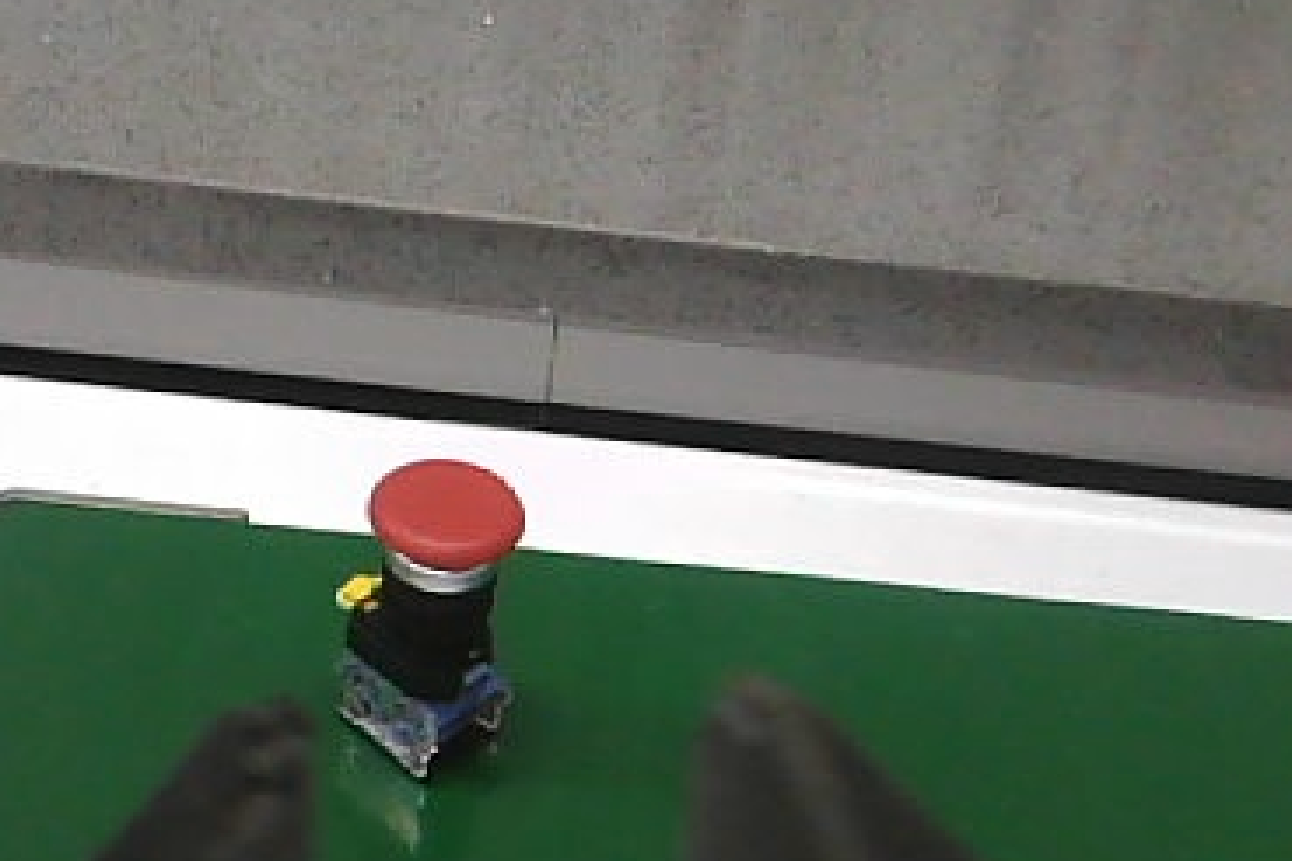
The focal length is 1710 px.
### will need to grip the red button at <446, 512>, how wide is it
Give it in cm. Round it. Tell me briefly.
The real width of the red button at <446, 512> is roughly 4 centimeters.

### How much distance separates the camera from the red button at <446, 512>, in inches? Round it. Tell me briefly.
In this image, the depth of the red button at <446, 512> is roughly 16 inches.

